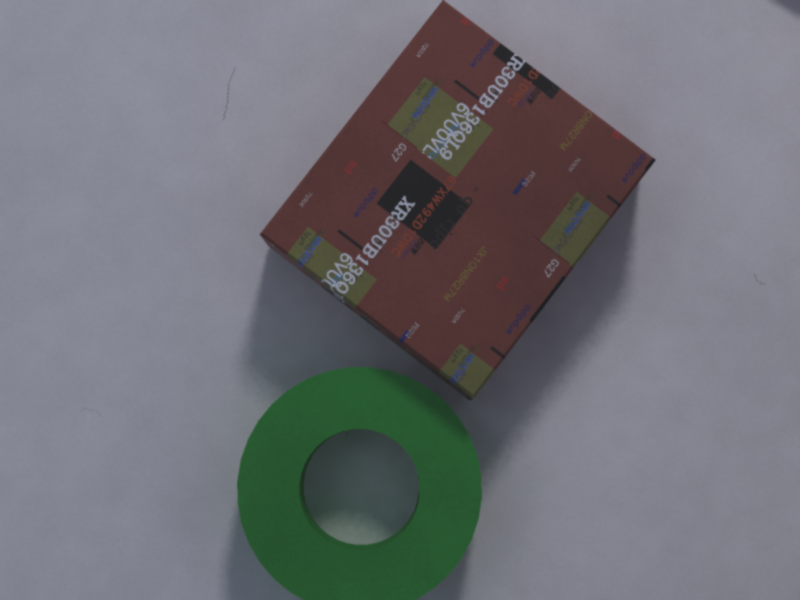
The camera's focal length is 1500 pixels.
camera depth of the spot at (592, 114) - 396 mm.
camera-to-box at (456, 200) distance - 394 mm.
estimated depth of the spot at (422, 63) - 397 mm.
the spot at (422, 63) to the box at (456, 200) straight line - 38 mm.
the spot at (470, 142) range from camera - 395 mm.
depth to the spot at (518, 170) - 395 mm.
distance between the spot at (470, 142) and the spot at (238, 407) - 98 mm.
